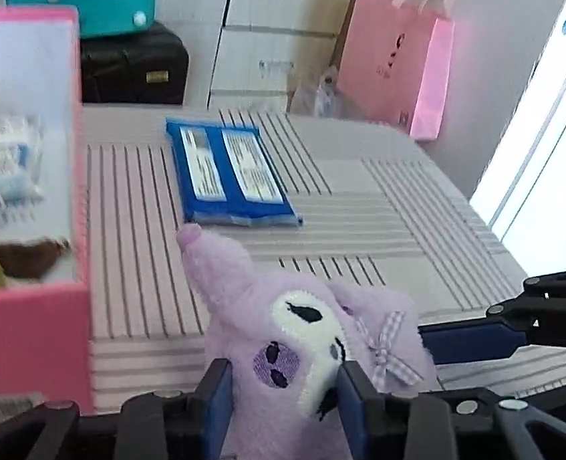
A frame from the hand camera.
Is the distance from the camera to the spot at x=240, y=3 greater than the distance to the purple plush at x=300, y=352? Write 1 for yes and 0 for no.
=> 1
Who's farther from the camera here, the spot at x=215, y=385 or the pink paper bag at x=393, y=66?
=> The pink paper bag at x=393, y=66.
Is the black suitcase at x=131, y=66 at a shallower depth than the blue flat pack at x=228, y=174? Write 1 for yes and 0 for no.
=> 0
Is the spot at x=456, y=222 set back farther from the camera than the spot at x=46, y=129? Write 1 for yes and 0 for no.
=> 1
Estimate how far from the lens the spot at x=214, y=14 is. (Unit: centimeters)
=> 114.0cm.
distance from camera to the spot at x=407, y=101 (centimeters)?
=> 97.1cm.
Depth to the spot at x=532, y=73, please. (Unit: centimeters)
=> 76.8cm.
